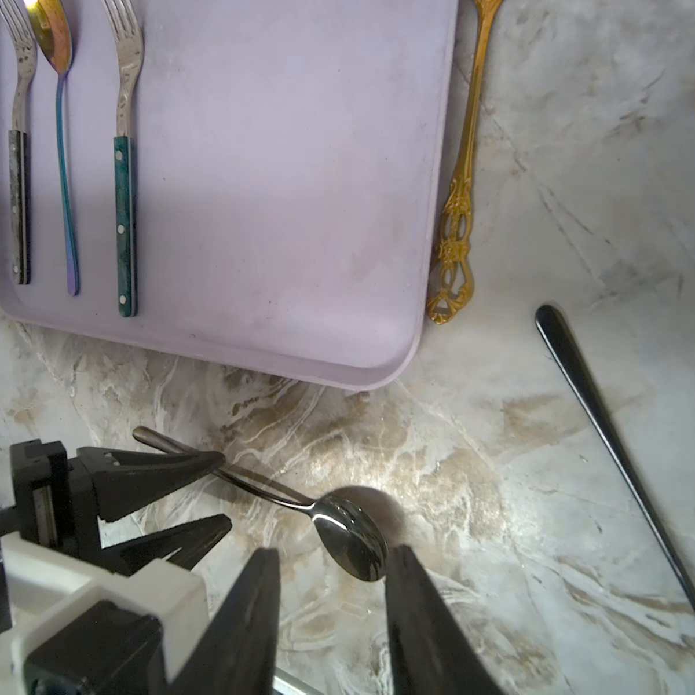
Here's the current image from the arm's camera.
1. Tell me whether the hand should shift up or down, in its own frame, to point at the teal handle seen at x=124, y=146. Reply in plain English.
For pointing at the teal handle seen at x=124, y=146, the required vertical shift in the tool frame is up.
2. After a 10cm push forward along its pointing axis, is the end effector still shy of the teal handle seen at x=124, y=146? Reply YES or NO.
YES
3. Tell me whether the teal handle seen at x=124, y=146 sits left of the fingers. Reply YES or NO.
YES
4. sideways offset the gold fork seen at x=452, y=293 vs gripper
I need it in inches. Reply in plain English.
With respect to the gripper tips, the lateral displacement of the gold fork seen at x=452, y=293 is 2.3in to the right.
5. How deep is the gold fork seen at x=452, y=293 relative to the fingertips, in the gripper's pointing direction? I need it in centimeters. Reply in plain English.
The axial distance from the jaws to the gold fork seen at x=452, y=293 is 12.3cm.
